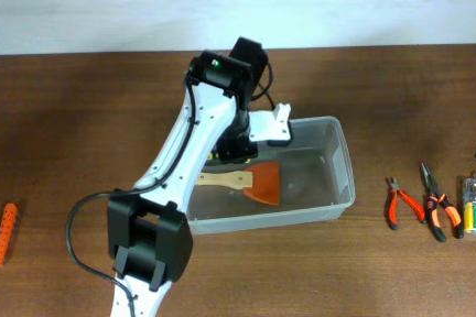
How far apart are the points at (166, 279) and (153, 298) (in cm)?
3.3
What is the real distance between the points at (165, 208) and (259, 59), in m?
0.311
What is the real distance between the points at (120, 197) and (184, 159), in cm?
8.8
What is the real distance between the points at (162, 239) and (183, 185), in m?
0.068
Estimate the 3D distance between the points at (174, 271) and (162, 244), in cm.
4.5
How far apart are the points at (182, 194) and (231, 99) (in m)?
0.146
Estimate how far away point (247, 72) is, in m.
0.672
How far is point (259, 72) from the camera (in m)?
0.766
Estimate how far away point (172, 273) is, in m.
0.614
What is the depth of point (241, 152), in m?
0.819
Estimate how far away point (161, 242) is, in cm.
58.7
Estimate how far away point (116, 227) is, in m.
0.597
